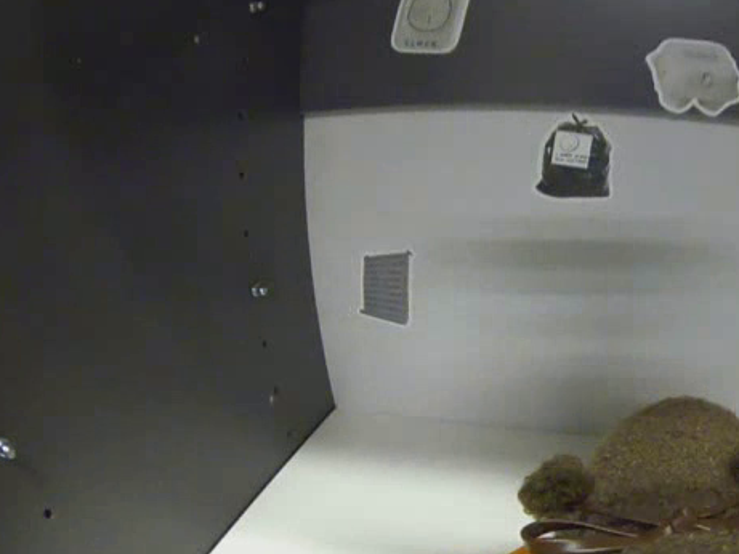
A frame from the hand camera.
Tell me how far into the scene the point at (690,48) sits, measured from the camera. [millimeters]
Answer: Approximately 195 millimeters.
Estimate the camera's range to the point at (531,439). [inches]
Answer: Approximately 11.2 inches.
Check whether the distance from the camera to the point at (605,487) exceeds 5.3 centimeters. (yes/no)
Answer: Yes.
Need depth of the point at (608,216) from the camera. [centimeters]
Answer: Approximately 24.1 centimeters.
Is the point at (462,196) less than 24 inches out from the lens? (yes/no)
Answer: Yes.
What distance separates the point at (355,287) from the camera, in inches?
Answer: Approximately 12.6 inches.
